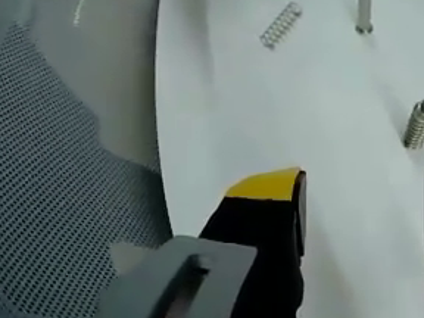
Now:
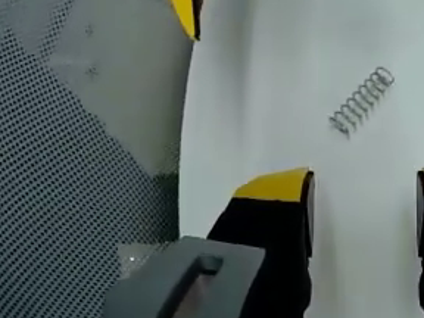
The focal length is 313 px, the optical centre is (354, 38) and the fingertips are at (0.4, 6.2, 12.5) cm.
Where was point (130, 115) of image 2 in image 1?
[111, 116]
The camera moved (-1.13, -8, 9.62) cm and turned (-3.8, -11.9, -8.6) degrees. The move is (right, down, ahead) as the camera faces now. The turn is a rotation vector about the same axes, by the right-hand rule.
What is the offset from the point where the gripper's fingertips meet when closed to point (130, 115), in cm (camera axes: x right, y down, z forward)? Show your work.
In image 1: (111, 116)
Lens distortion: too large to triangulate
Depth ≈ 19.2 cm
Right of the camera ≈ -17.4 cm
Down from the camera ≈ 6.0 cm
Offset = (right, down, depth) − fingertips = (-17.4, 6.0, 19.2) − (0.4, 6.2, 12.5) = (-17.8, -0.2, 6.7) cm
Between the fingers? no
